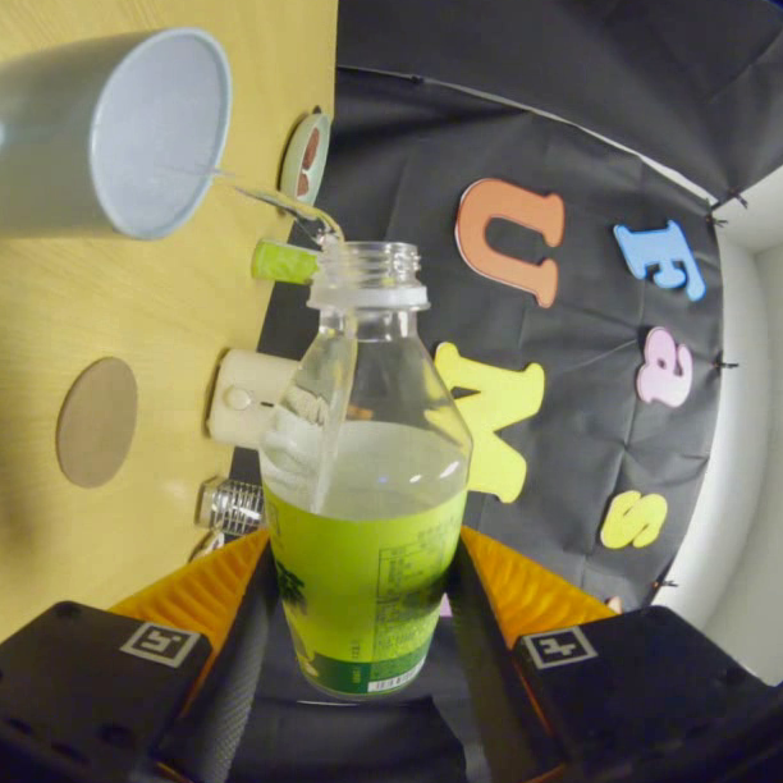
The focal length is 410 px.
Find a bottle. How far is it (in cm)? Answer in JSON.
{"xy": [366, 440], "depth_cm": 9.8}
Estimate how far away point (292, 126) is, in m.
0.578
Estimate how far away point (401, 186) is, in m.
0.832
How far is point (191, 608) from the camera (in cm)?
8.2
